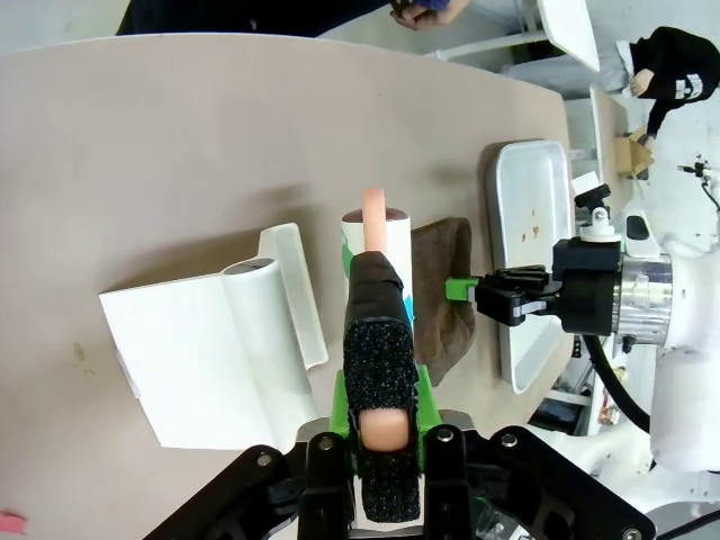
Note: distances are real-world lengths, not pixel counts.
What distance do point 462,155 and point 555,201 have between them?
345 mm

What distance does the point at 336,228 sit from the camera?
314mm

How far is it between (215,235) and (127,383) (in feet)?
0.344

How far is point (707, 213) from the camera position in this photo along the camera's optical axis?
102.64 inches

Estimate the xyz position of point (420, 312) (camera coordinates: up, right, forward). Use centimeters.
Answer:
(-2.0, 5.0, 39.0)

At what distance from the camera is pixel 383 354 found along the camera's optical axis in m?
0.110

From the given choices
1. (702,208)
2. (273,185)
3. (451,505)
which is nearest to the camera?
(451,505)

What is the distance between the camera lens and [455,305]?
1.439ft

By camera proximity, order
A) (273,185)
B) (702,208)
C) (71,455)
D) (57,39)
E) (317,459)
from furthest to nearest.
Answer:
(702,208) > (57,39) > (273,185) > (71,455) > (317,459)

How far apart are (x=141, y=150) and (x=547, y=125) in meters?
0.689

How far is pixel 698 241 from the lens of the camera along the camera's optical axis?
2722 millimetres

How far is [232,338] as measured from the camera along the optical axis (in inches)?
7.36

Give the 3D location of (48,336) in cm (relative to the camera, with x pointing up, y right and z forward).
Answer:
(-2.4, -17.0, 16.8)

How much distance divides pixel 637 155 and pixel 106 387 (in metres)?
2.545

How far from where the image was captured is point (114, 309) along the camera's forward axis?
191 mm

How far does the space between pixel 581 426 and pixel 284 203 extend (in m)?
2.490

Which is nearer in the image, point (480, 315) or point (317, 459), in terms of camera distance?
point (317, 459)

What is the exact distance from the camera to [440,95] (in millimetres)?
401

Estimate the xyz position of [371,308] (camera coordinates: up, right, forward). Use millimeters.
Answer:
(-5, 1, 117)

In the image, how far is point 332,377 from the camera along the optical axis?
32.4 cm

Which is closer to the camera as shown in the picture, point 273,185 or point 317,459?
point 317,459

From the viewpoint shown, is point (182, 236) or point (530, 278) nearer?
point (182, 236)

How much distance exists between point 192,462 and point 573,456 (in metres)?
0.827
